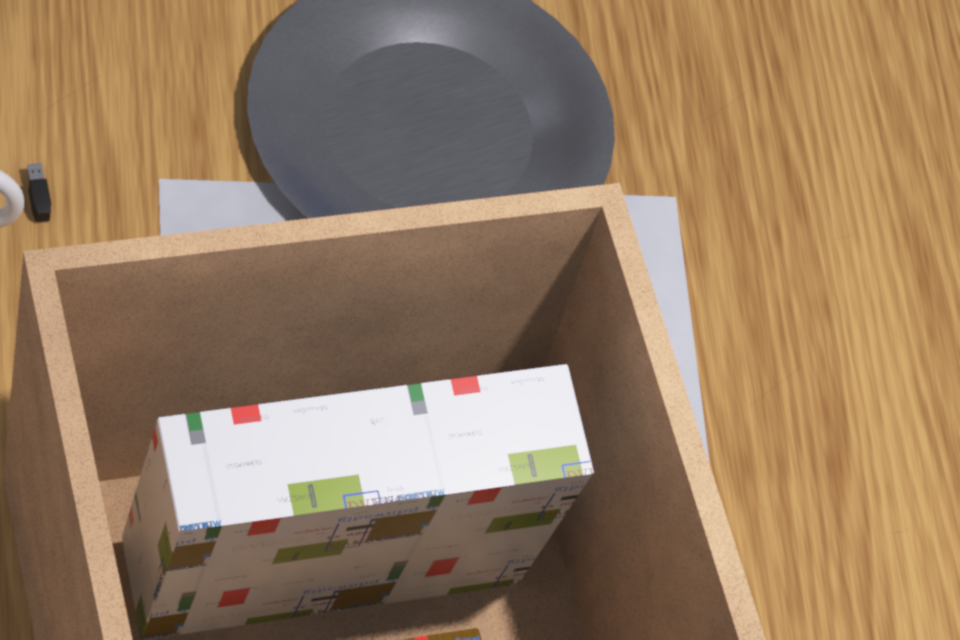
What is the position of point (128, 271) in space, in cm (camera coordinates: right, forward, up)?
(-16.9, 151.7, 2.3)

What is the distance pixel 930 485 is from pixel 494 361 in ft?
0.900

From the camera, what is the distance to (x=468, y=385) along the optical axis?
1.554 m

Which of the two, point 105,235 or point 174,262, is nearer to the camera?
point 174,262

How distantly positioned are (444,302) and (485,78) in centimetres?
29.3

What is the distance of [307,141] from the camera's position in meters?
1.825

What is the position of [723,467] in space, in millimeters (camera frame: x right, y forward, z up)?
(136, 1766, -82)

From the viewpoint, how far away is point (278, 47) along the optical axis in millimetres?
1848

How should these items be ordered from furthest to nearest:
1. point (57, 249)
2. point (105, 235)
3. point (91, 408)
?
1. point (105, 235)
2. point (91, 408)
3. point (57, 249)

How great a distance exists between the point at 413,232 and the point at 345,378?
137 millimetres

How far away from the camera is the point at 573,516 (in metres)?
1.685

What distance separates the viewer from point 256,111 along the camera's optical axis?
1819mm

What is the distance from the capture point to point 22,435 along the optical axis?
158.9cm

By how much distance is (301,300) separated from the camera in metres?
1.581

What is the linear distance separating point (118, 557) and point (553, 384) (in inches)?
10.52

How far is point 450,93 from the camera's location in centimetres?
186.6

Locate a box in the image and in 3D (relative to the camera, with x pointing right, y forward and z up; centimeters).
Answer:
[351,499], at (-6.2, 151.7, -8.6)

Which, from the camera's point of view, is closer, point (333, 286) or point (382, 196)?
point (333, 286)
